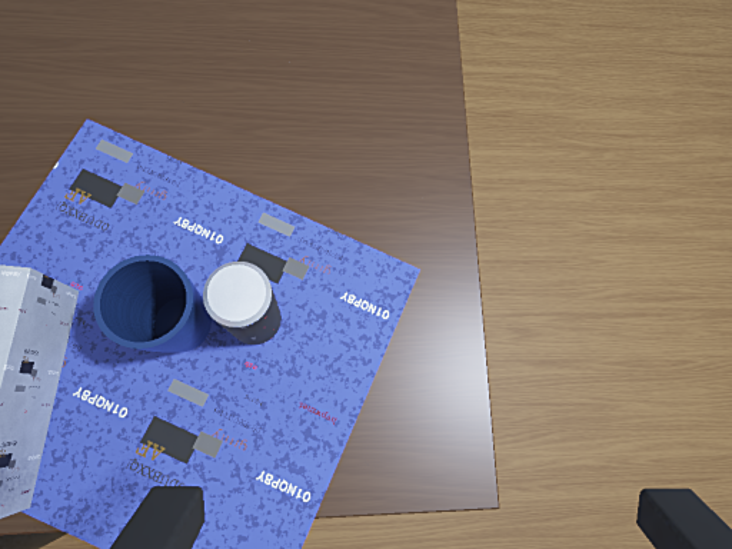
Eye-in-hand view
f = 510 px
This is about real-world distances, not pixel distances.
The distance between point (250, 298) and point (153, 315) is 0.17 m.
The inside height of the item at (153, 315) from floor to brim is 0.12 m.
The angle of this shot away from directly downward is 15 degrees.
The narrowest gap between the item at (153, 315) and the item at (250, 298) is 0.01 m.
